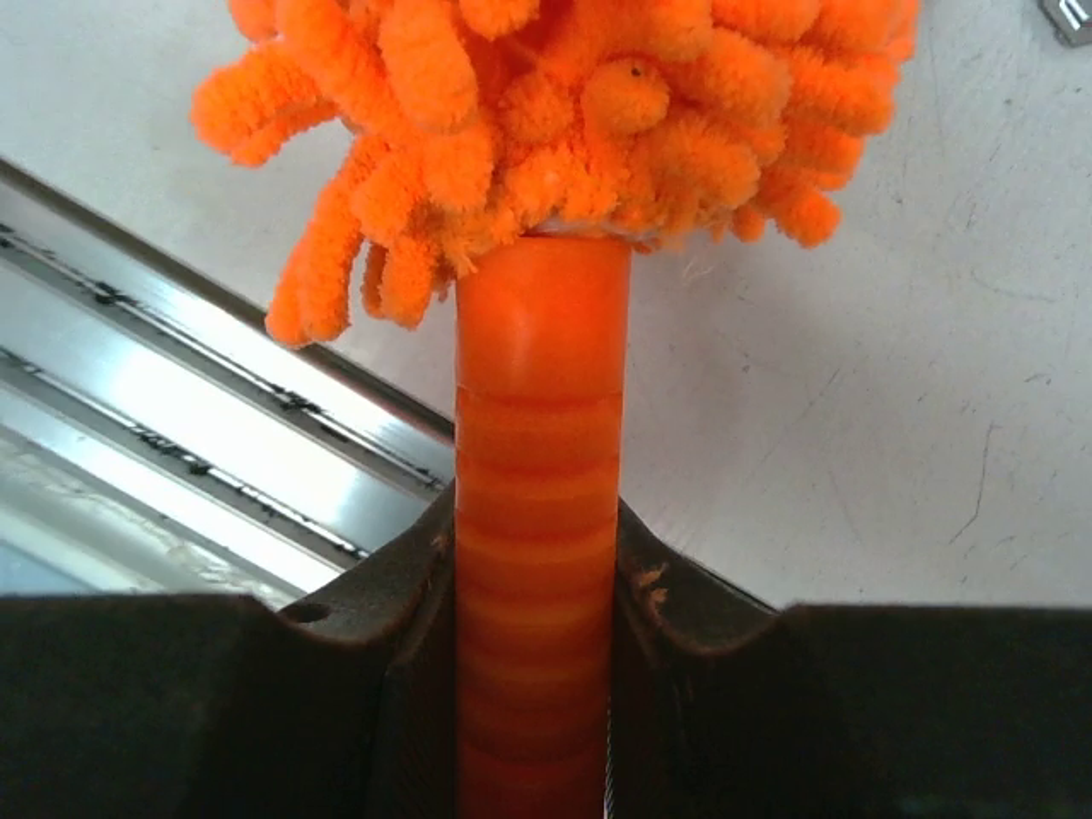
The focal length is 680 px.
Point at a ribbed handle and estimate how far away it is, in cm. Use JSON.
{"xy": [543, 306], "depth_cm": 8.8}
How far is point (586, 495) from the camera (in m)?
0.095
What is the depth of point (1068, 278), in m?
0.188
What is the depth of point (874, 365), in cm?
19.0
